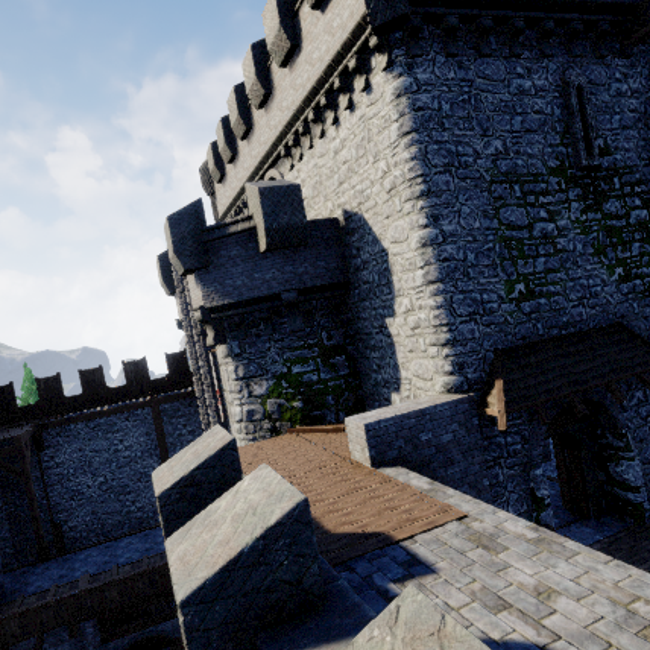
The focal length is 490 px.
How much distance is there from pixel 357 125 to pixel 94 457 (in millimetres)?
18465

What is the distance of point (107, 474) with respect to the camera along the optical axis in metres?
22.1

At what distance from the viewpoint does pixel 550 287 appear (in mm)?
13087

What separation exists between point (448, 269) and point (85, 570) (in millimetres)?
16142

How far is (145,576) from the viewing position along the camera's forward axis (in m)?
16.1

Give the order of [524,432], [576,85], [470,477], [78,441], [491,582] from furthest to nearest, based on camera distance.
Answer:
[78,441], [576,85], [524,432], [470,477], [491,582]

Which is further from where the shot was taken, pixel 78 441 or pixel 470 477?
pixel 78 441

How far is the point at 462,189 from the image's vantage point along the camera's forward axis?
478 inches

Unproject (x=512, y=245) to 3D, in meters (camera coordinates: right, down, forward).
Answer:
(4.70, -2.00, 12.67)

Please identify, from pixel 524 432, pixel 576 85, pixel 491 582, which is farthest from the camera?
pixel 576 85

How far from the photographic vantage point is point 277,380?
626 inches

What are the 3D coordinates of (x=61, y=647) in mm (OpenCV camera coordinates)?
(-8584, 10504, 15034)

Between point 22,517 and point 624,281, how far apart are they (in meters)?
24.8

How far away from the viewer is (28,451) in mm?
18492

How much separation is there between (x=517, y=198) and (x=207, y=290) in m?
9.60

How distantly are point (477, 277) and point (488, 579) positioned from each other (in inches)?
304

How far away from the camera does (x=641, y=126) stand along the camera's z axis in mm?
14659

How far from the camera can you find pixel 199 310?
632 inches

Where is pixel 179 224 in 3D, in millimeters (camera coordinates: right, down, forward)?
(-4726, -3252, 15555)

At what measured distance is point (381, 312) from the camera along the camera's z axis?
1428cm

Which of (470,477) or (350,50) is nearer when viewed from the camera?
(470,477)

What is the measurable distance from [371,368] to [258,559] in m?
11.7

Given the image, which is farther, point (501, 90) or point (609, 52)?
point (609, 52)
